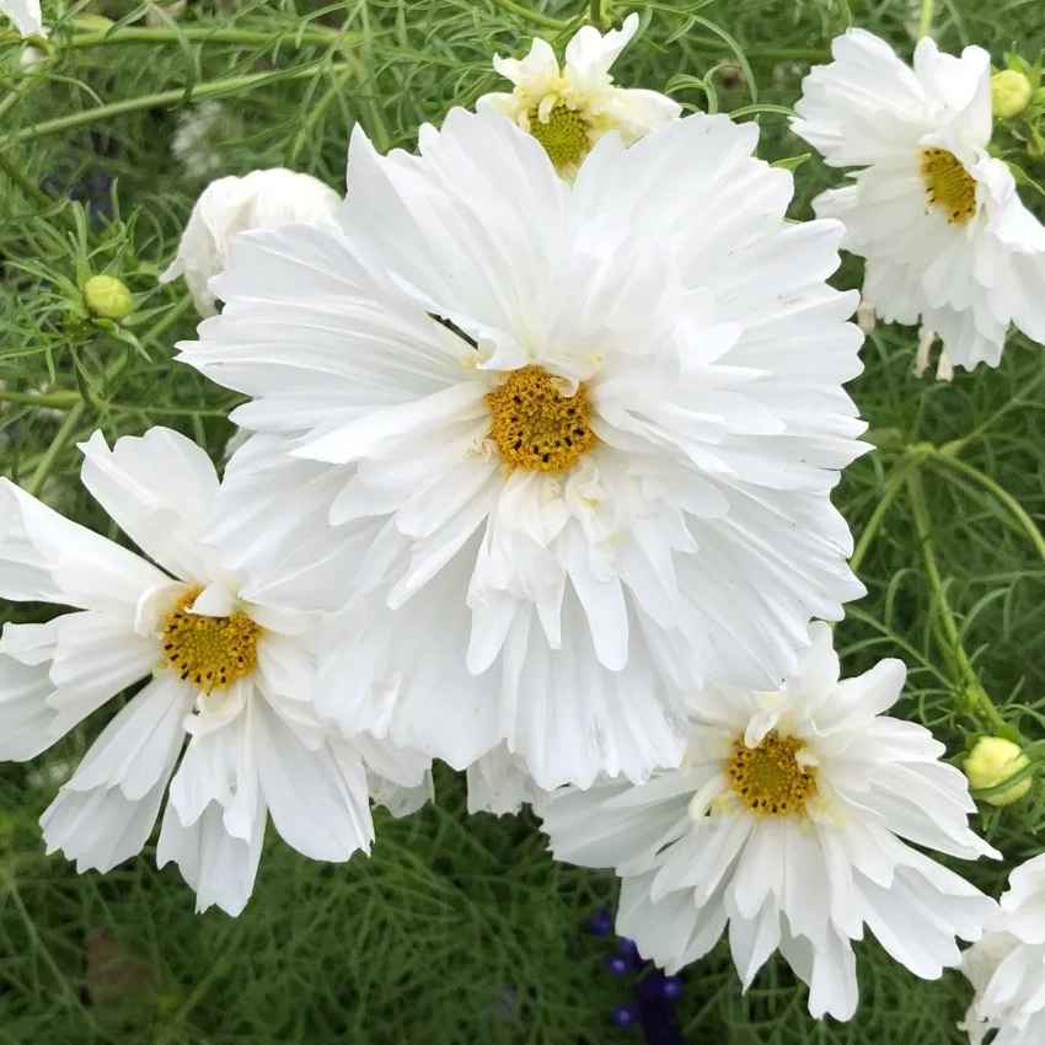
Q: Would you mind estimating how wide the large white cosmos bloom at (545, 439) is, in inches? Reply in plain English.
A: The width across the large white cosmos bloom at (545, 439) works out to 2.9 inches.
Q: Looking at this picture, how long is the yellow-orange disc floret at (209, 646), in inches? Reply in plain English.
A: At its longest, the yellow-orange disc floret at (209, 646) measures roughly 0.5 inches.
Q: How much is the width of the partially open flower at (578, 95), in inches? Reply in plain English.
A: The partially open flower at (578, 95) measures 1.0 inches across.
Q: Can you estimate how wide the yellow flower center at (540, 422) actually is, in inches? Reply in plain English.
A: Measured across, the yellow flower center at (540, 422) comes to 0.5 inches.
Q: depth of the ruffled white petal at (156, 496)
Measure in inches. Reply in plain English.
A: Seen from the camera, the ruffled white petal at (156, 496) lies at a depth of 9.9 inches.
